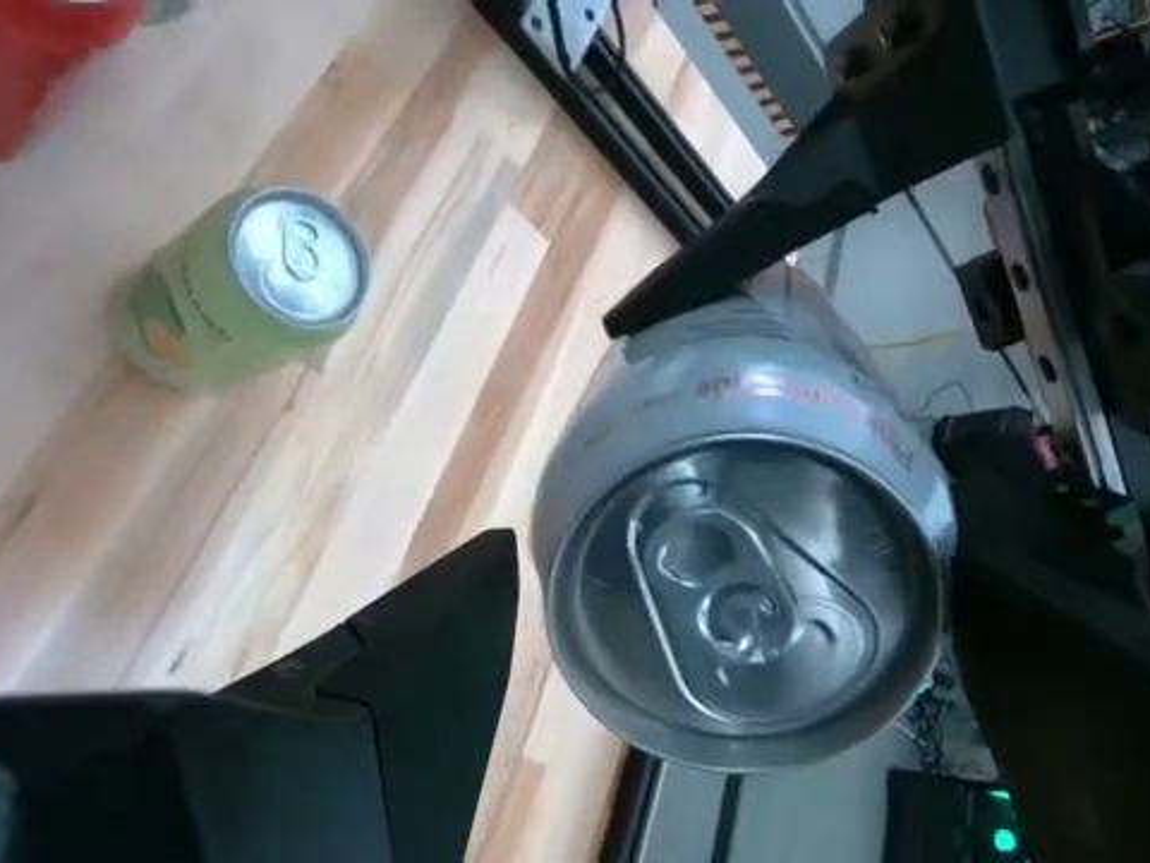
100 mm of clearance, enough for the can seen at 245,296? Return a boolean. True
What's the depth of the can seen at 245,296 in this frame? The can seen at 245,296 sits about 281 mm away.
